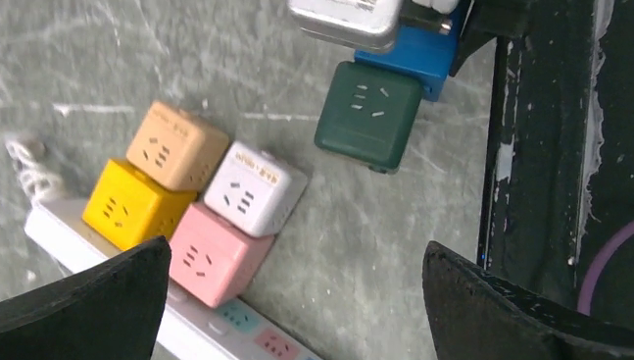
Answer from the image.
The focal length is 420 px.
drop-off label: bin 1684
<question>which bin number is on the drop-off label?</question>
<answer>Bin 1684</answer>
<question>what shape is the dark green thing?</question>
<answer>It's roughly a cube with rounded edges.</answer>
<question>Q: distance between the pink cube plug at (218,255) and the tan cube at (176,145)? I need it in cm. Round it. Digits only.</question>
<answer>10</answer>
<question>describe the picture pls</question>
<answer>A wrist-camera view of colored cube-shaped blocks with slots, some on a long white strip and others loose, on a gray speckled surface with dark gripper fingers at the bottom.</answer>
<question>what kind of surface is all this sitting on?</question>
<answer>A gray surface with light speckles</answer>
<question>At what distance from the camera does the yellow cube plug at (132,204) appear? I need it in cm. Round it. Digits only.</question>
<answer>34</answer>
